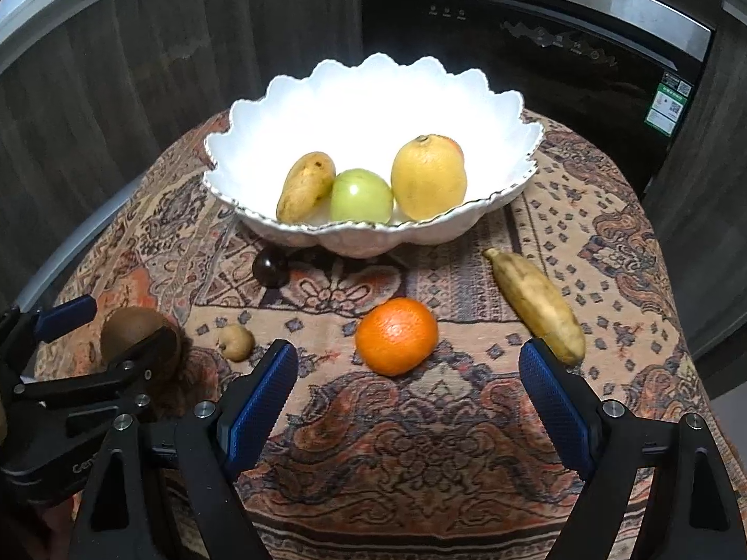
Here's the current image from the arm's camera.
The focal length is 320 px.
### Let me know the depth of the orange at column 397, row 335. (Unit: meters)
around 0.155 meters

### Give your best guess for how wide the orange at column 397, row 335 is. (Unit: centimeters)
around 4.4 centimeters

